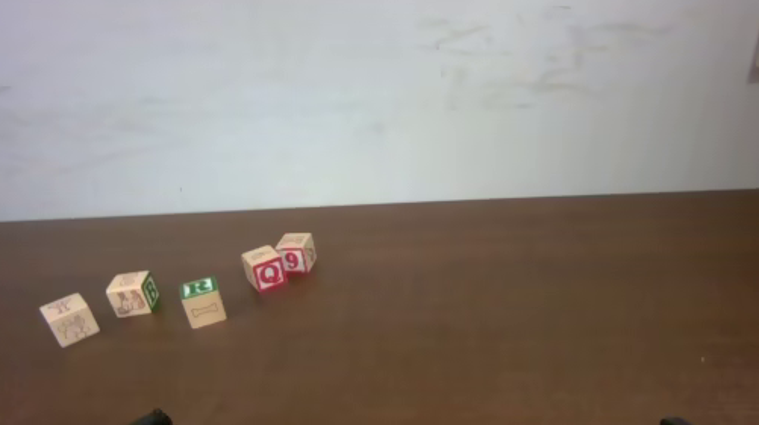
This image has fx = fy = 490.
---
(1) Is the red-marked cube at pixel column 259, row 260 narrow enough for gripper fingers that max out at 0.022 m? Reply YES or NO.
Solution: NO
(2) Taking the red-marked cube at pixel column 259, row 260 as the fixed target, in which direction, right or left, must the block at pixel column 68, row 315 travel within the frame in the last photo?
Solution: right
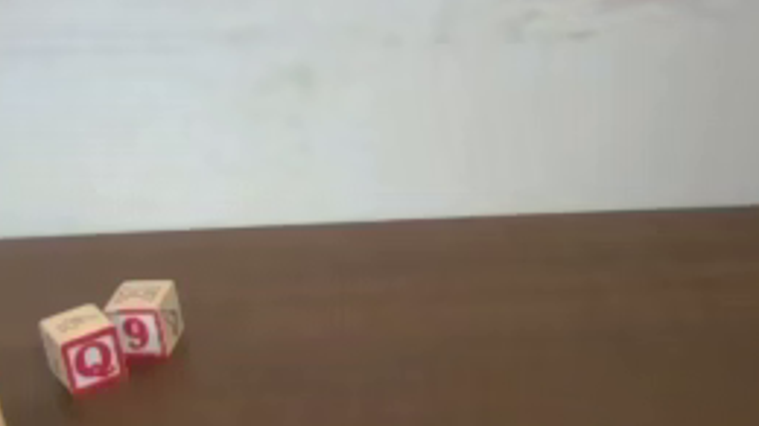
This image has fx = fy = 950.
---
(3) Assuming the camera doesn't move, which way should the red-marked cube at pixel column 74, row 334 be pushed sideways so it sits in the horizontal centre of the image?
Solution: right
